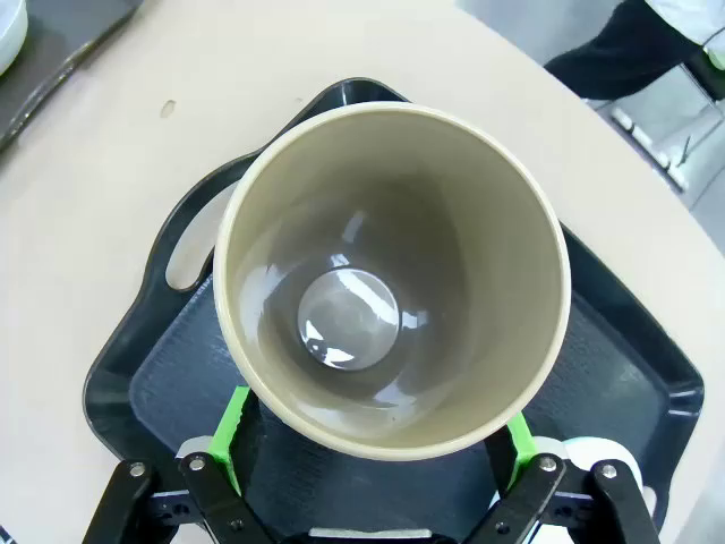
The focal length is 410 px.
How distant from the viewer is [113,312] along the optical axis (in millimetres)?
235

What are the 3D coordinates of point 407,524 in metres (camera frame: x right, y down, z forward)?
(0.026, 0.160, 0.237)

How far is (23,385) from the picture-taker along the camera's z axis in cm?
21.5

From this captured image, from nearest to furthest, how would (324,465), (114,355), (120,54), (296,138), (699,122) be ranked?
(296,138) < (114,355) < (324,465) < (120,54) < (699,122)

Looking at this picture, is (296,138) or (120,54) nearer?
(296,138)

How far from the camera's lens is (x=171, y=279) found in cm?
24.4

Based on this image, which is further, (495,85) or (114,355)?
(495,85)

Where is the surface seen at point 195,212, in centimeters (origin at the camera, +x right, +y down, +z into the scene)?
(-10.0, -4.0, 22.2)

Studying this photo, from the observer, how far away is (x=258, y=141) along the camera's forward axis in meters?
0.266

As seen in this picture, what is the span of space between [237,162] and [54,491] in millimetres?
269

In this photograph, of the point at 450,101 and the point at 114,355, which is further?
the point at 450,101

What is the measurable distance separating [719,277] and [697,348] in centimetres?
8.8

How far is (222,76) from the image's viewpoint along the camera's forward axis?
0.270m

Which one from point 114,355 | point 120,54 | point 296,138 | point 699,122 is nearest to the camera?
point 296,138

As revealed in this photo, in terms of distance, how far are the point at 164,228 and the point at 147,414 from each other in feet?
0.388

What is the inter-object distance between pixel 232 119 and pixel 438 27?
0.191 m

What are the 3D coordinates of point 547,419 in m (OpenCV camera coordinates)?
(0.127, 0.098, 0.261)

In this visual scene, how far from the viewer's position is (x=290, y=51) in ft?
0.921

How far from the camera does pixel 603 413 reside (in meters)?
0.268

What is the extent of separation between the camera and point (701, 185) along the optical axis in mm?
1431

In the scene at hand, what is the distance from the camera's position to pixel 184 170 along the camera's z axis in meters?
0.256

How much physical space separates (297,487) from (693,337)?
0.362m

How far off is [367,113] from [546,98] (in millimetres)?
280
